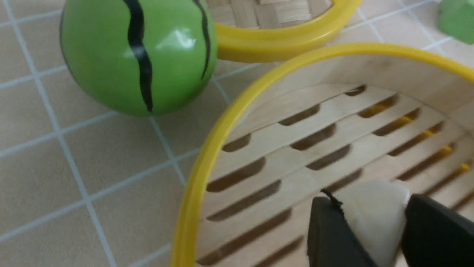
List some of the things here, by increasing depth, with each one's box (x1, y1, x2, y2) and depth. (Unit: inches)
green striped watermelon toy: [60, 0, 217, 116], 5.8 in
yellow-rimmed basket: [171, 43, 474, 267], 7.9 in
yellow-rimmed basket: [207, 0, 360, 62], 8.4 in

